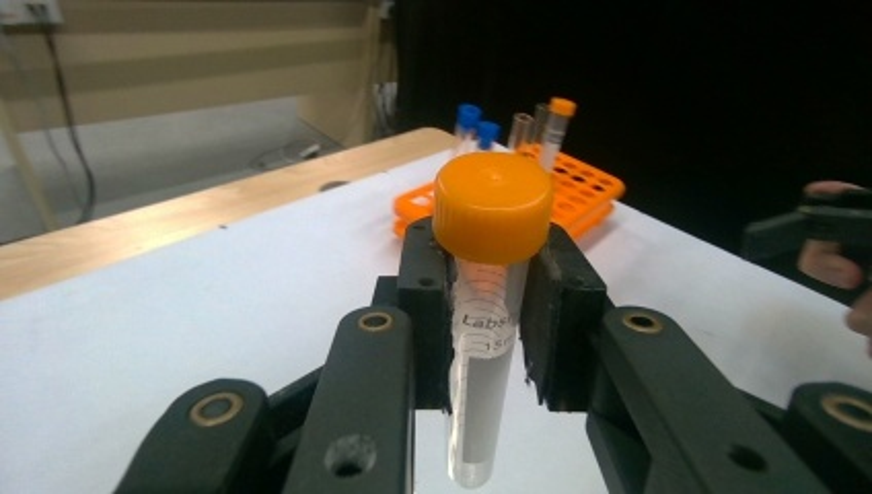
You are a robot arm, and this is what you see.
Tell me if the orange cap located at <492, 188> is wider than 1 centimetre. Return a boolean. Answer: True
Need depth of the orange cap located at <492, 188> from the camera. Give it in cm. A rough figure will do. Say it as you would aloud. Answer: Eight centimetres
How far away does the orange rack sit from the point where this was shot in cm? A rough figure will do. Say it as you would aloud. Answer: Forty-seven centimetres
